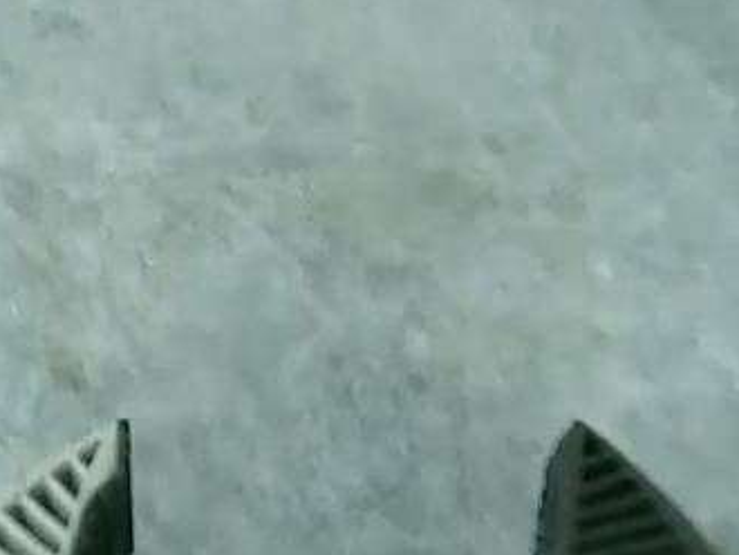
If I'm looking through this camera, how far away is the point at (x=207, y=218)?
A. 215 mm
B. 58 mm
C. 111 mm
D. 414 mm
A
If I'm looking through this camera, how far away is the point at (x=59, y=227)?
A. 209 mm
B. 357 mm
A
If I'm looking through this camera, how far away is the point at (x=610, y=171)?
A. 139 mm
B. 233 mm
B
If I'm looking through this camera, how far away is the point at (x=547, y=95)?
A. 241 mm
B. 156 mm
A
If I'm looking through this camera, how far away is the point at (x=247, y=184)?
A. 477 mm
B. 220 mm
B
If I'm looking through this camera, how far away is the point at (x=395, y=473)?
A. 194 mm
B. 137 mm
A
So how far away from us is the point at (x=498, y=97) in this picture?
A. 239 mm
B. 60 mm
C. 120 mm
A
